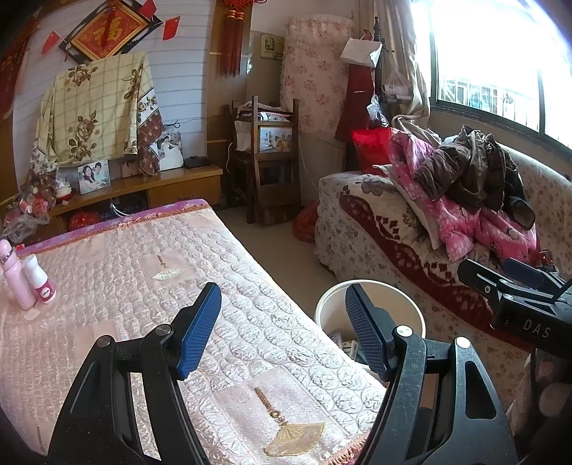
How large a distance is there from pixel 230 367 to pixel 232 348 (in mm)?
31

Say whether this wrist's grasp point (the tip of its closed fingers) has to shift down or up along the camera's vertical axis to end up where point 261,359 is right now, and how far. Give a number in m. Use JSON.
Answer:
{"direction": "down", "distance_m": 0.137}

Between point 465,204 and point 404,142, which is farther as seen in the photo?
point 404,142

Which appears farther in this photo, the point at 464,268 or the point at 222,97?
the point at 222,97

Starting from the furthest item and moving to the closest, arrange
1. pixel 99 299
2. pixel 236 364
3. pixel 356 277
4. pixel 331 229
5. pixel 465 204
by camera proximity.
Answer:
pixel 331 229 > pixel 356 277 > pixel 465 204 > pixel 99 299 > pixel 236 364

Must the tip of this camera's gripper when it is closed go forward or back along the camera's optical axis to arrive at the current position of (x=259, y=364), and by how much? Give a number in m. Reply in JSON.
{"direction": "forward", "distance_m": 0.127}

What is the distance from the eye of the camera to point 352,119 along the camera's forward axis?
133.1cm

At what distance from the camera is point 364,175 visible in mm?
881

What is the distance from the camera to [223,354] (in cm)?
26.7

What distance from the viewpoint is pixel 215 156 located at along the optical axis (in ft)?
5.557

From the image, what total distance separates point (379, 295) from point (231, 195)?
5.069 ft

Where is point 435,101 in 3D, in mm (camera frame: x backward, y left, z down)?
(-1171, -1187, -1030)

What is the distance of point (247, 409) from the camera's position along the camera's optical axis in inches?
7.76

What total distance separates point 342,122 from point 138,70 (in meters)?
1.561

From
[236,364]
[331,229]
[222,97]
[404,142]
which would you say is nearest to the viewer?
[236,364]

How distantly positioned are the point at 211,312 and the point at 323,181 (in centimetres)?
96.2

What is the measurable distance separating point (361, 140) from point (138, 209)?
147.5 centimetres

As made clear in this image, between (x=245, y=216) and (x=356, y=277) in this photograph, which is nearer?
(x=356, y=277)

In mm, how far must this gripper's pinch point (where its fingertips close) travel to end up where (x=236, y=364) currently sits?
197

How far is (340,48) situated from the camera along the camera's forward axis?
122.0cm

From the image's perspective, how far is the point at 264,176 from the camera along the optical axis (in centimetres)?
157.6

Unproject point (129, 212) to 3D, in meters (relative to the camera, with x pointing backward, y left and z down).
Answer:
(-1.266, 1.071, -0.147)

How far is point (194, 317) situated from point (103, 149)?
168.0 centimetres

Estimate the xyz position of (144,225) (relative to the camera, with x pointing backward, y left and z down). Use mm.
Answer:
(-596, 434, -27)

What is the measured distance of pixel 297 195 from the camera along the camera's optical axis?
5.428 feet

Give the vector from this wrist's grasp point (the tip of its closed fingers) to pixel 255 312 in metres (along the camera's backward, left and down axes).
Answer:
(-0.214, 0.045, 0.094)

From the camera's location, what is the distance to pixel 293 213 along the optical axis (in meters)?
1.666
